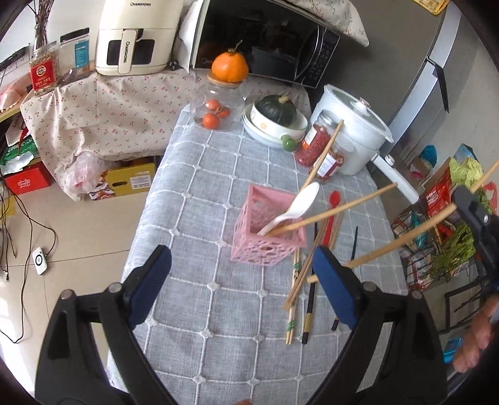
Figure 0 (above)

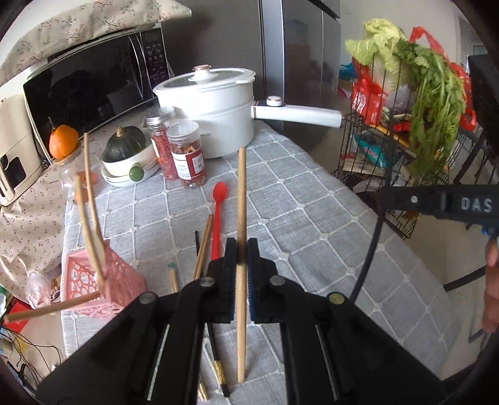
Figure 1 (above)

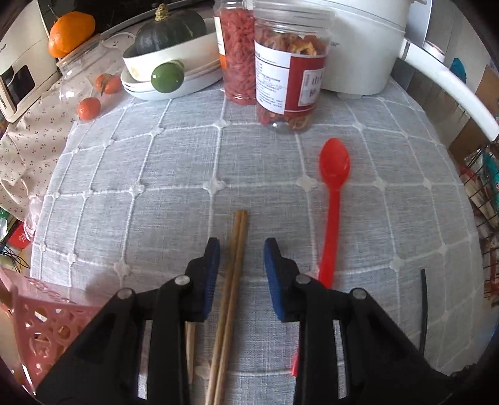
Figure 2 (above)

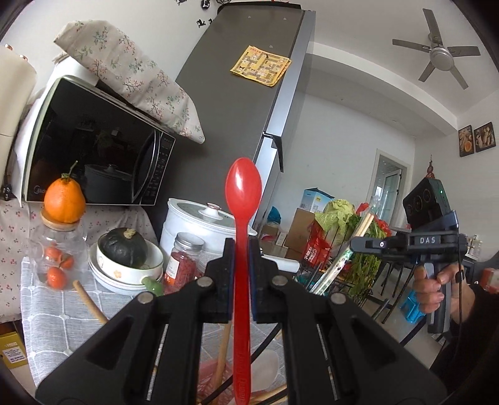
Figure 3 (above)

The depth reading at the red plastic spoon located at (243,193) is 12.9 cm.
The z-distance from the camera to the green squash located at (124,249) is 30.0 cm.
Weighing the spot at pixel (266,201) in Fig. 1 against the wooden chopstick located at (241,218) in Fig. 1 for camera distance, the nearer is the wooden chopstick located at (241,218) in Fig. 1.
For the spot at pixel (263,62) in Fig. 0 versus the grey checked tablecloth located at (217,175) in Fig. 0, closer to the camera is the grey checked tablecloth located at (217,175) in Fig. 0.
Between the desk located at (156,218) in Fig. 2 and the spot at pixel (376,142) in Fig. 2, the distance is 22.0 cm.
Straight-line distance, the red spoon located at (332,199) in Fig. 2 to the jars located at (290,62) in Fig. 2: 10.3 cm.
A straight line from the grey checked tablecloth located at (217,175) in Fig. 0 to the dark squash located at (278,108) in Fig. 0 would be 21.6 cm long.
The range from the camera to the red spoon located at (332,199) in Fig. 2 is 13.2 cm.
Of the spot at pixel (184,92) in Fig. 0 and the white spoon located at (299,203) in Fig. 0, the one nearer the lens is the white spoon located at (299,203) in Fig. 0.
